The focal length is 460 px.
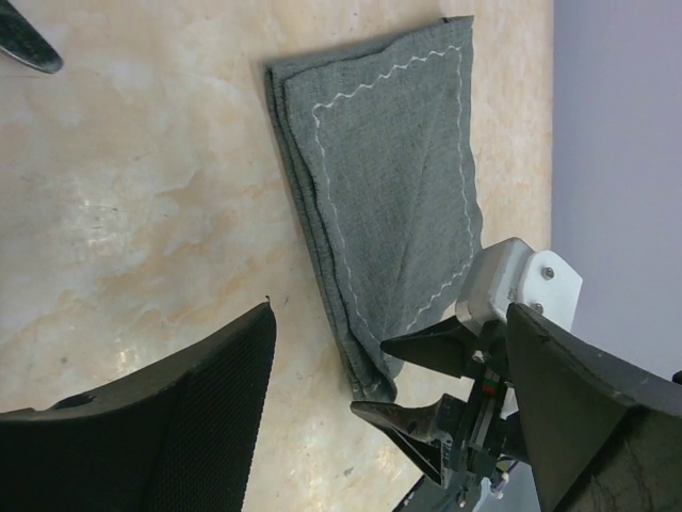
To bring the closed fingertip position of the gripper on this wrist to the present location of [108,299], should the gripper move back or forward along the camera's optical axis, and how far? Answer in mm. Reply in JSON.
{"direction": "forward", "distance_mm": 62}

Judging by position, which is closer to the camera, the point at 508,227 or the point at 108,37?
the point at 108,37

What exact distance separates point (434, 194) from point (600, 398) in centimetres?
34.6

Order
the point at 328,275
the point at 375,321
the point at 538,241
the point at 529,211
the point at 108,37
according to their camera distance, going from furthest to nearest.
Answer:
1. the point at 538,241
2. the point at 529,211
3. the point at 375,321
4. the point at 328,275
5. the point at 108,37

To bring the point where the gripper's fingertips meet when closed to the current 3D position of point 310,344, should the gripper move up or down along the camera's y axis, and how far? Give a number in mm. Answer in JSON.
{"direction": "down", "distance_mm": 39}

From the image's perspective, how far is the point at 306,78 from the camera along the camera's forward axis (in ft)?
0.910

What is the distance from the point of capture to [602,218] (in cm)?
72.6

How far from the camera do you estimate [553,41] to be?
2.192 feet

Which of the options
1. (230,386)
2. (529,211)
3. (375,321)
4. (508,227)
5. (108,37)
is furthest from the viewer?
(529,211)

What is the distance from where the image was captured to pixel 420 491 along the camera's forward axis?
0.444 m

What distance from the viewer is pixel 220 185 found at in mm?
248

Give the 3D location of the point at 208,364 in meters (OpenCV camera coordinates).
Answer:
(-0.027, 0.022, 0.099)

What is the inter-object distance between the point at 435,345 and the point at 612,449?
23.0 cm

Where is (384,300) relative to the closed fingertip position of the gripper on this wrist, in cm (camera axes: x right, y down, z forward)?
(1.8, 1.5, 21.3)

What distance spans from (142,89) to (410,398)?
0.326 meters

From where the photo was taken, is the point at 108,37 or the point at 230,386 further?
the point at 108,37

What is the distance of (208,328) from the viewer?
0.250 m

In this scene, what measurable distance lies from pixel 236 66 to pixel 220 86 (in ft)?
0.051

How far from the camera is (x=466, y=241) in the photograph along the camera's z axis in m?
0.465

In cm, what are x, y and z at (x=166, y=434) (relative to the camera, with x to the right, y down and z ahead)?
(-2.9, 3.0, 8.1)

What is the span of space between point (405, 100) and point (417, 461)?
0.261m

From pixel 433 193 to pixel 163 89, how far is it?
0.253 meters

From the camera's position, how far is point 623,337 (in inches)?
29.73

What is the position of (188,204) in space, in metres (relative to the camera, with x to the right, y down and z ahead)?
(-0.074, -0.025, 0.235)

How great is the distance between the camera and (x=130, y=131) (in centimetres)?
21.1

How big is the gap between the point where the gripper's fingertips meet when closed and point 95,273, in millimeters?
133

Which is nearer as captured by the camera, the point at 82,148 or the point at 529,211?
the point at 82,148
